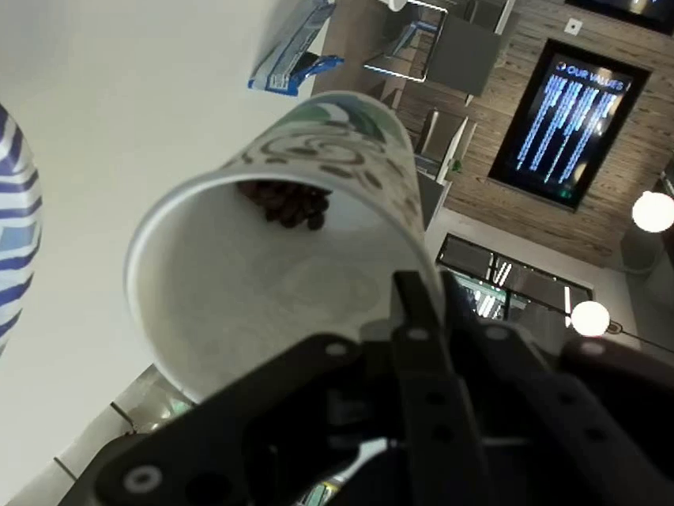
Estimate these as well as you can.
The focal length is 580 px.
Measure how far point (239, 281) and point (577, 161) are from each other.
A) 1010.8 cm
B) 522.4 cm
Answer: B
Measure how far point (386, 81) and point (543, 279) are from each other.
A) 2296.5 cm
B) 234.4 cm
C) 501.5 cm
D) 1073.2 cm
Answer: B
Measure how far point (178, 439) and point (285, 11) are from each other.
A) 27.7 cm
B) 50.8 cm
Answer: B
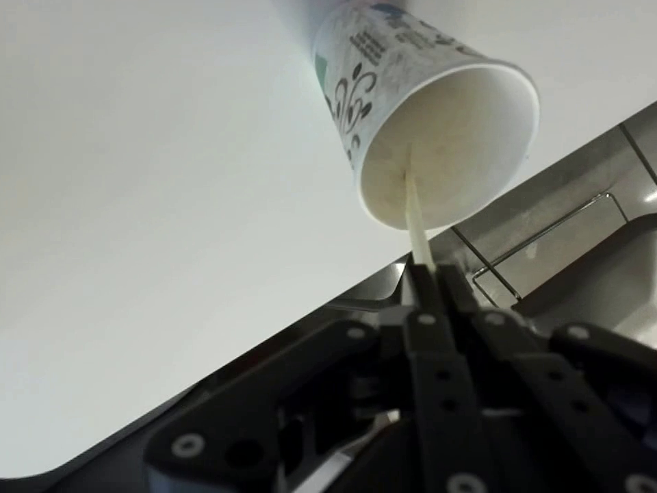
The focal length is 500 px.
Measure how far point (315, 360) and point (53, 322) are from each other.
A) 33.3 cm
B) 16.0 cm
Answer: A
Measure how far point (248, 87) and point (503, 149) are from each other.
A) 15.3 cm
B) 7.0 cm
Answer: A
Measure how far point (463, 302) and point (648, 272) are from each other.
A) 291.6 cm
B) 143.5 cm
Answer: B
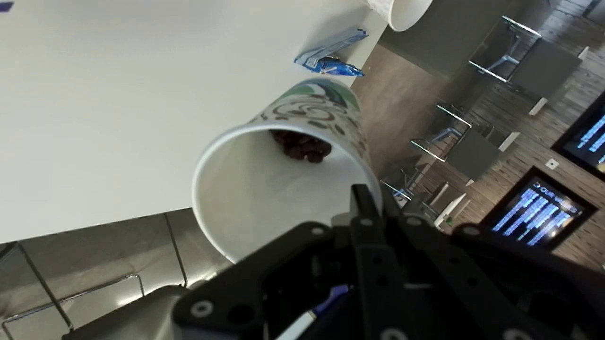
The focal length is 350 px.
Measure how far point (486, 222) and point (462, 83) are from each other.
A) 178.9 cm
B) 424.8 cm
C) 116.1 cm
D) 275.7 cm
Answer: A
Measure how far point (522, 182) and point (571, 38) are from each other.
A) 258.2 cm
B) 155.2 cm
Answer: B
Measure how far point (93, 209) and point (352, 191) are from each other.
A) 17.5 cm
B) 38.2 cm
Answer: B
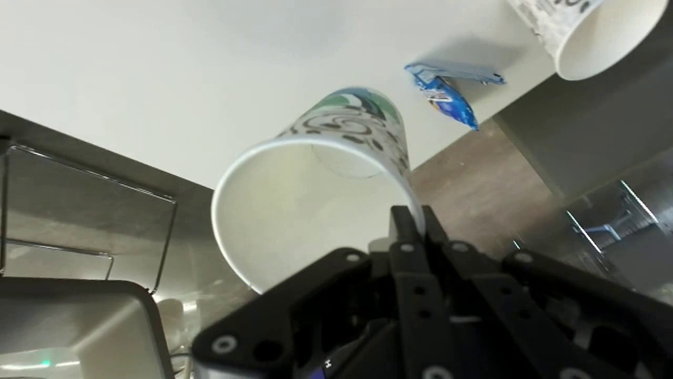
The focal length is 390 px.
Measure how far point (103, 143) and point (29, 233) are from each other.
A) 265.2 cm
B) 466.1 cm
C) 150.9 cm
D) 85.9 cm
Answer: C
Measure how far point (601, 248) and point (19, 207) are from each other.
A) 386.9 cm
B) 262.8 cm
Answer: A
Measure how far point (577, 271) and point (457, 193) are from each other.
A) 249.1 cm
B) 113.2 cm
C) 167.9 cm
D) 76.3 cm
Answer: A
